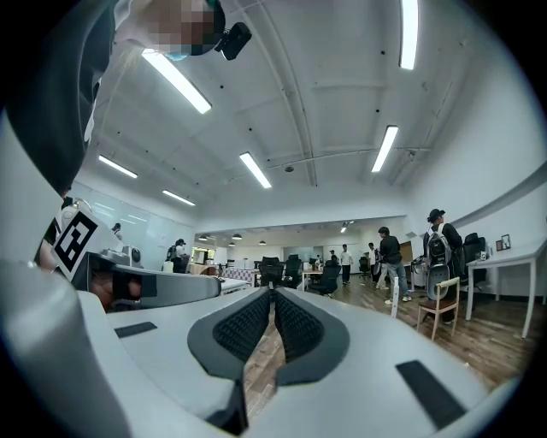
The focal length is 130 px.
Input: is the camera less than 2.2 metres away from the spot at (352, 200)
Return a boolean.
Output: False
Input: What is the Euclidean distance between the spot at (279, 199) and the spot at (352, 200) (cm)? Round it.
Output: Around 234 centimetres.
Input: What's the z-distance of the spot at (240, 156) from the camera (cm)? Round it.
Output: Around 218 centimetres.
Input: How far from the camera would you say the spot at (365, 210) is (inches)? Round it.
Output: Around 130 inches.
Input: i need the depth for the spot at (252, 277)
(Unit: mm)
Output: Around 2838 millimetres.
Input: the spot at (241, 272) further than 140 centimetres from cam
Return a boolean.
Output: True
